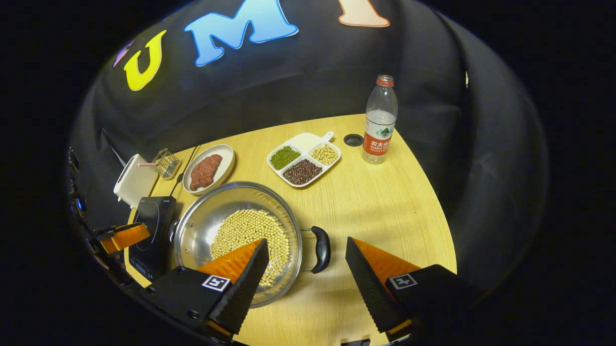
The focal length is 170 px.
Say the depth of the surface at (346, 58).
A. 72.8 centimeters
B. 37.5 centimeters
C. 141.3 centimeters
B

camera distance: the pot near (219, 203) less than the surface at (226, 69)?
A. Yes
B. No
A

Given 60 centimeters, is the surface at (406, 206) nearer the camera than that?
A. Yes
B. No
A

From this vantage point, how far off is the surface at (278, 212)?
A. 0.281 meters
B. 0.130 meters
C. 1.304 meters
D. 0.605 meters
A

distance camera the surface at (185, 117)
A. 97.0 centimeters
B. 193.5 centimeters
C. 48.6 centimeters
C

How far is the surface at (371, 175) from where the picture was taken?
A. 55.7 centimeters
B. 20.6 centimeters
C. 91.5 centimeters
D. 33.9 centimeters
D

